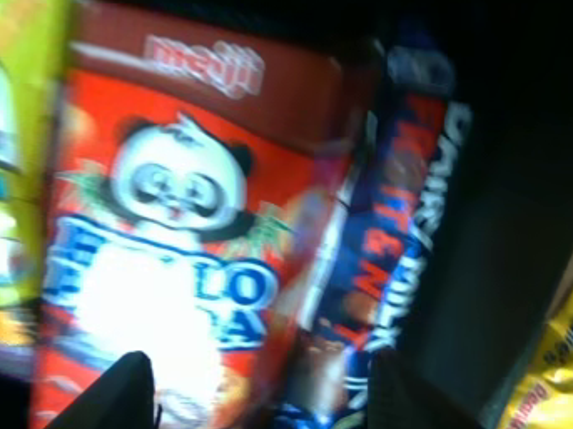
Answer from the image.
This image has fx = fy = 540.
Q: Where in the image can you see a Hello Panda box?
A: (169,247)
